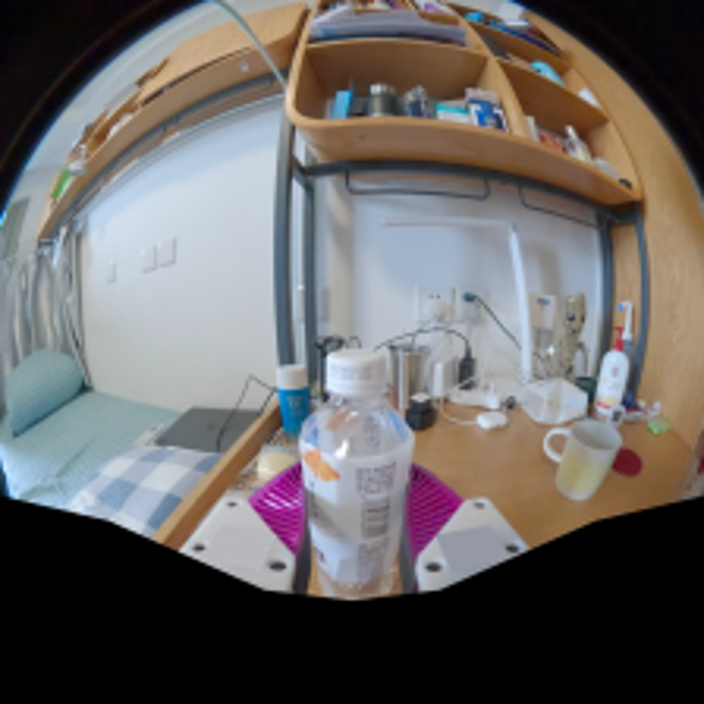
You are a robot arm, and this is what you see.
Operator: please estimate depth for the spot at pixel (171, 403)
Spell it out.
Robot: seventy-nine centimetres
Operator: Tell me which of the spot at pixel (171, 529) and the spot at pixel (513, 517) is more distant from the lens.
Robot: the spot at pixel (513, 517)
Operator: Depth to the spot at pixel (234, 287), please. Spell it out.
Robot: sixty-eight centimetres
